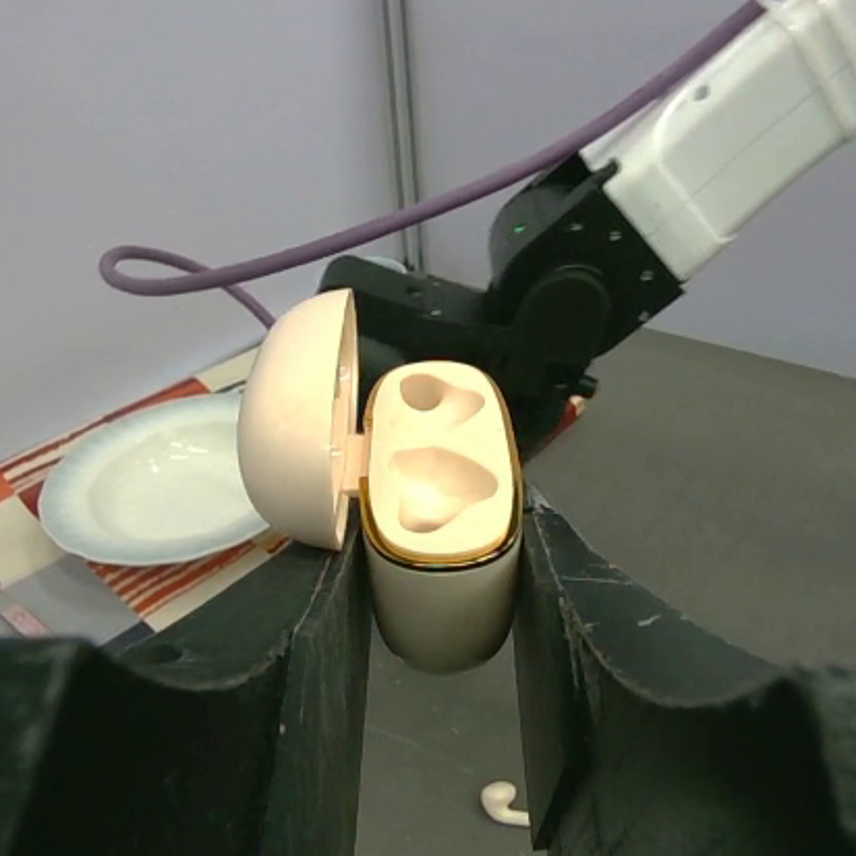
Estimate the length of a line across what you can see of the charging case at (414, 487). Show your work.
True size ≈ 4.9 cm
Edges: (268, 336), (514, 590)
Size in pixels = √((514 − 268)² + (590 − 336)²) = 354 px
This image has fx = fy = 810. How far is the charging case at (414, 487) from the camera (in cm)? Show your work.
Distance from the camera = focal length × true size ÷ size in pixels = 810 × 4.9 ÷ 354 = 11.2 cm
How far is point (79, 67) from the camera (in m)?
0.667
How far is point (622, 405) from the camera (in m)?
0.715
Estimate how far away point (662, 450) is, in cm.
65.3
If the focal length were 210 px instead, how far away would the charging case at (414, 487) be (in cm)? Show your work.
Distance from the camera = focal length × true size ÷ size in pixels = 210 × 4.9 ÷ 354 = 2.9 cm
